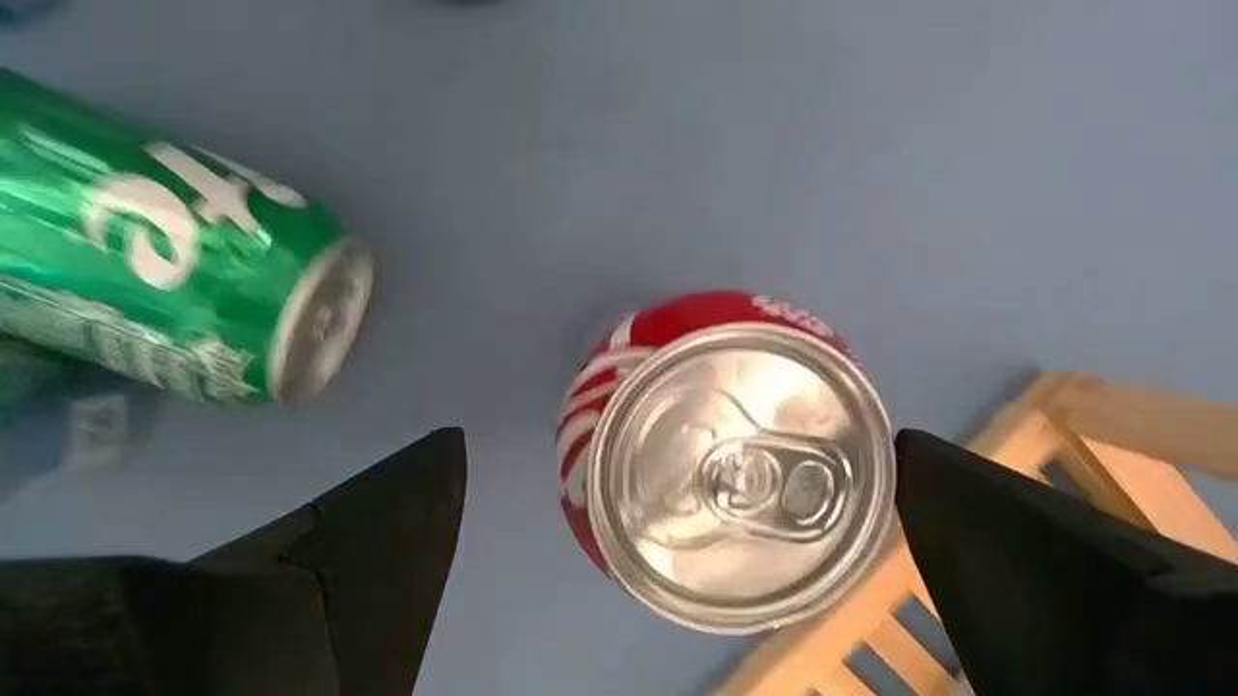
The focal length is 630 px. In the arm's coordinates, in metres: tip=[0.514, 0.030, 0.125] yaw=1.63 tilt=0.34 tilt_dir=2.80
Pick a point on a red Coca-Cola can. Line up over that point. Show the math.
Red Coca-Cola can: pixel (724, 443)
Going straight down, the gripper lands at: (678, 454)
Offset right in the image ≈ 0.008 m
Offset up in the image ≈ 0.003 m
Image right, in the arm's axes = (cos(yaw), sin(yaw)) = (cos(1.63), sin(1.63)) = (-0.059, 0.998)
Image up, in the arm's axes = (-sin(yaw), cos(yaw)) = (-0.998, -0.059)
Move = offset right × image right + offset up × image up = 0.008 × (-0.059, 0.998) + 0.003 × (-0.998, -0.059) = (-0.003, 0.008) m
Goal = tip + move = (0.514, 0.030) + (-0.003, 0.008) = (0.511, 0.038) m
Length of the move = √((-0.003)² + 0.008²) = 0.009 m
Lined up to begin with (within 0.02 m)? 0.009 < 0.02, so yes
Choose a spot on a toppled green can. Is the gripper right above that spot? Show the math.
Toppled green can: pixel (186, 277)
Going straight down, the gripper lands at: (678, 454)
Offset right in the image ≈ -0.104 m
Offset up in the image ≈ 0.034 m
Image right, in the arm's axes = (cos(yaw), sin(yaw)) = (cos(1.63), sin(1.63)) = (-0.059, 0.998)
Image up, in the arm's axes = (-sin(yaw), cos(yaw)) = (-0.998, -0.059)
Move = offset right × image right + offset up × image up = -0.104 × (-0.059, 0.998) + 0.034 × (-0.998, -0.059) = (-0.028, -0.106) m
Goal = tip + move = (0.514, 0.030) + (-0.028, -0.106) = (0.486, -0.076) m
Length of the move = √((-0.028)² + (-0.106)²) = 0.110 m
Lined up (within 0.02 m)? 0.110 ≥ 0.02, so no
